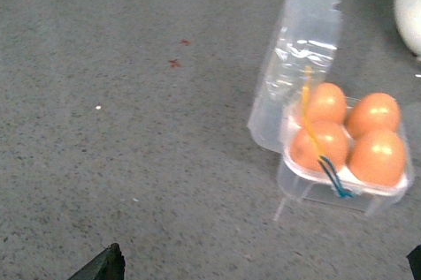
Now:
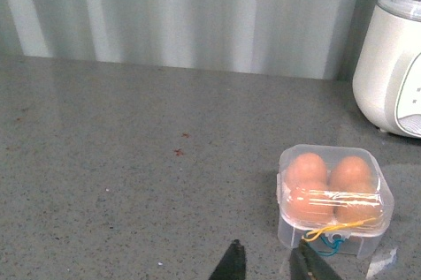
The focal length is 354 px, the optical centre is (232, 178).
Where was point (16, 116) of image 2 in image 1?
out of view
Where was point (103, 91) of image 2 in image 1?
out of view
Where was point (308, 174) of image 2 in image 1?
[322, 110]
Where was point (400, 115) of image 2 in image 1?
out of view
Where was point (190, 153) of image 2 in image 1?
[188, 65]
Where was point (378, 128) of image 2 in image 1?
[416, 56]
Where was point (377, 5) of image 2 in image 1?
out of view
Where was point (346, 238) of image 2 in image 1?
[356, 194]
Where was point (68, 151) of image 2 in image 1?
[43, 50]
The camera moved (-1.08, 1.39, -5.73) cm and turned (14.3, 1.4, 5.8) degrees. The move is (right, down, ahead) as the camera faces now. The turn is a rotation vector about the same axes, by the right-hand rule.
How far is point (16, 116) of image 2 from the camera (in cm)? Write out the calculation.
Match in image 1: out of view, so can't triangulate
Depth by eye ≈ 51.5 cm
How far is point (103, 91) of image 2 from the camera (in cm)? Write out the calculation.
Match in image 1: out of view, so can't triangulate
Depth by eye ≈ 61.3 cm
